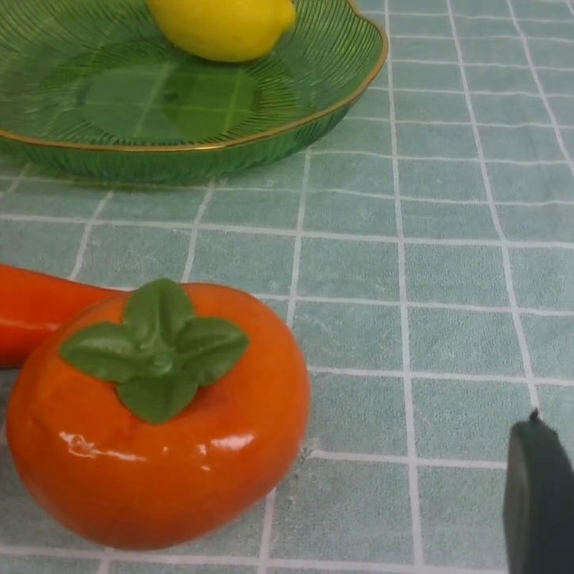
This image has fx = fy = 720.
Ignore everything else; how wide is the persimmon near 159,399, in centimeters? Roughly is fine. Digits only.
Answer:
9
